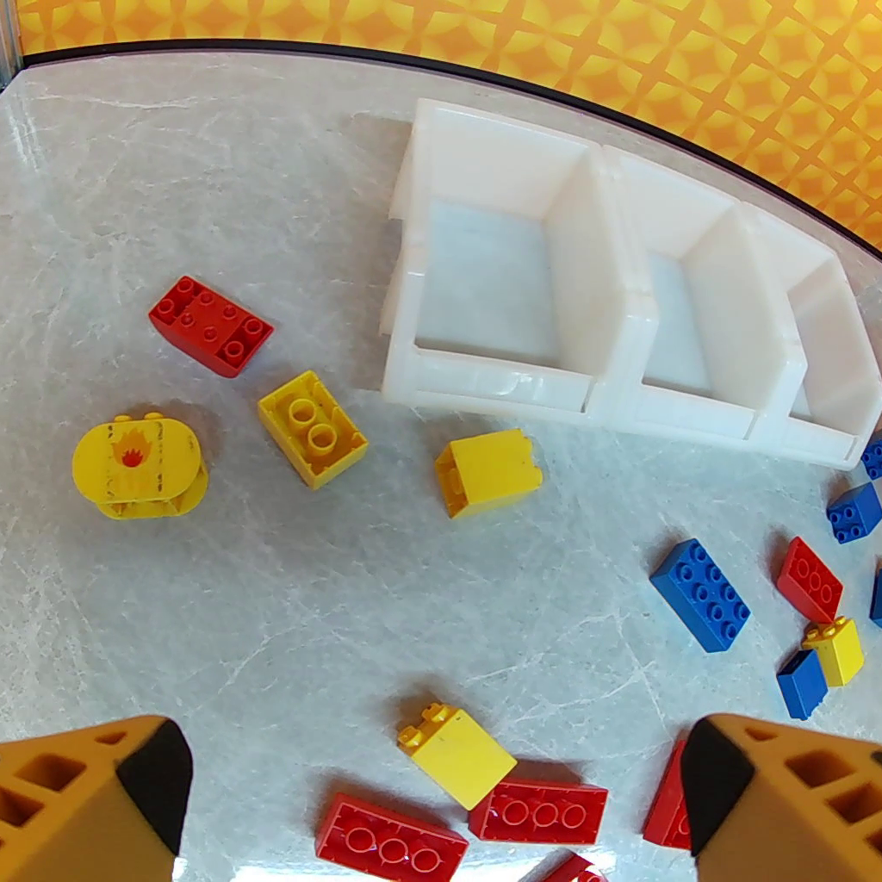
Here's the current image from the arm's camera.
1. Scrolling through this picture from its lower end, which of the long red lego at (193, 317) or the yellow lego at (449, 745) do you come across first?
the yellow lego
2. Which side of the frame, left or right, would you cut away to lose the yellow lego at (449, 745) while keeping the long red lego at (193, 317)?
right
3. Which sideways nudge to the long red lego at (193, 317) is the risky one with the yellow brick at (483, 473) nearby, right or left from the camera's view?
right
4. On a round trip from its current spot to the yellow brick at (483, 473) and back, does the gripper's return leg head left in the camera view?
yes
